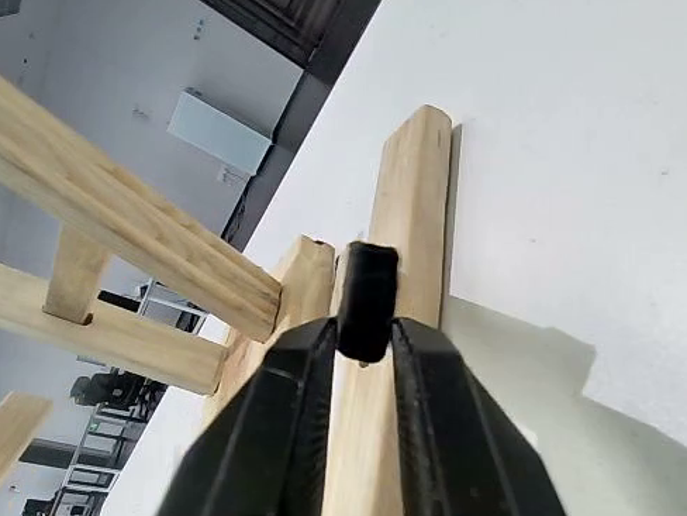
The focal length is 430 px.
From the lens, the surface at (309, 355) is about 0.079 meters away.
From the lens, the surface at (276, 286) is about 0.247 meters away.
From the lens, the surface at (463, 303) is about 0.140 meters away.
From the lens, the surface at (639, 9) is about 0.128 meters away.
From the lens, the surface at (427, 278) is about 0.149 meters away.
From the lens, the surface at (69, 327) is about 0.285 meters away.
